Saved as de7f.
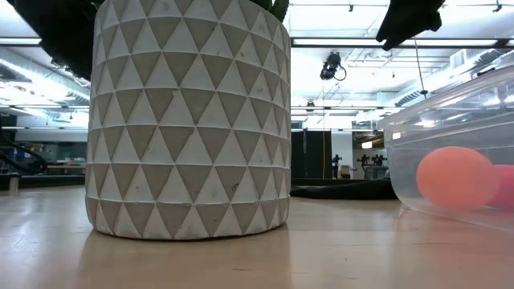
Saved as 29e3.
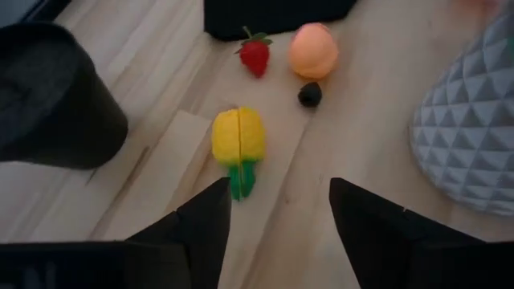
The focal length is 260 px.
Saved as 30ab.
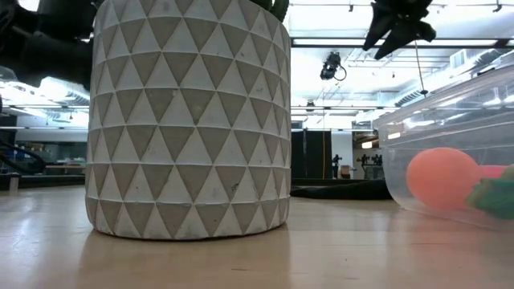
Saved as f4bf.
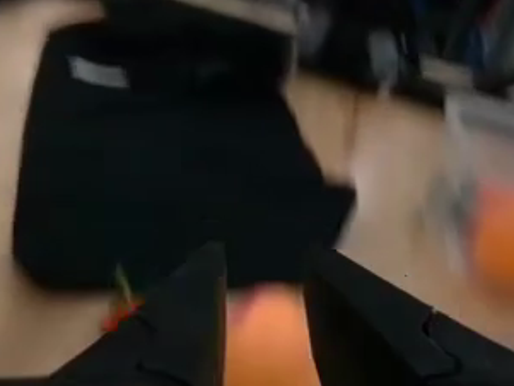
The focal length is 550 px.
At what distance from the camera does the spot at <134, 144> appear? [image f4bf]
About 0.407m
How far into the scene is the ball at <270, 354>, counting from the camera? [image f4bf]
About 0.230m
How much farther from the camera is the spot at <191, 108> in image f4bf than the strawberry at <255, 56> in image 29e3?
0.203m
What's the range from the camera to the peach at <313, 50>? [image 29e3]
About 0.243m
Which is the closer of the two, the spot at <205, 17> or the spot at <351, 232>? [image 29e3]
The spot at <351, 232>
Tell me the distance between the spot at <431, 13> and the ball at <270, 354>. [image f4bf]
About 3.172m
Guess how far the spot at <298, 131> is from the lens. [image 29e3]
About 0.259m
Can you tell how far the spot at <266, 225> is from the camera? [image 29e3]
About 0.230m
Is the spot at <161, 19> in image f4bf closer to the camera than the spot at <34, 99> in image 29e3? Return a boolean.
False
